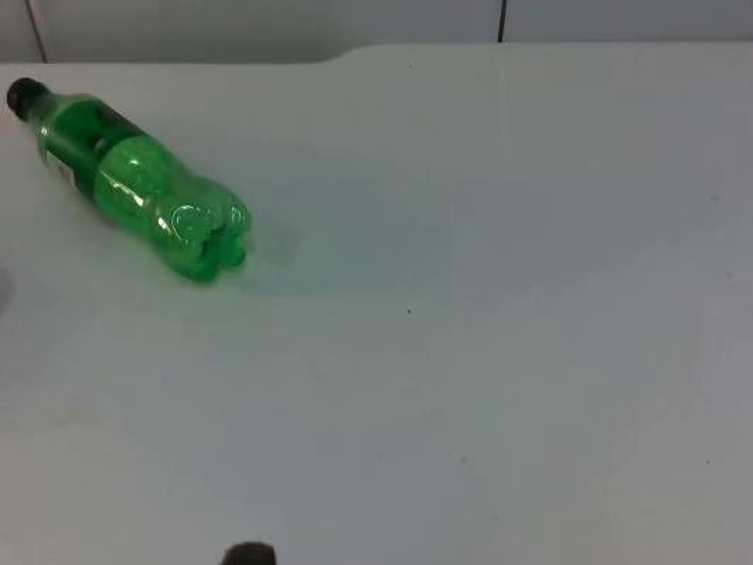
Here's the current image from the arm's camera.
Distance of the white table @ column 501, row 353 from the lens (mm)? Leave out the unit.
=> 508
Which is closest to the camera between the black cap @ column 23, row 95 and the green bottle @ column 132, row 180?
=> green bottle
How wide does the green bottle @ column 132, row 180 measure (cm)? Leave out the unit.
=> 5.8
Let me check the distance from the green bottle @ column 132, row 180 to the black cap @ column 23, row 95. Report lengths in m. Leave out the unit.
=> 0.156
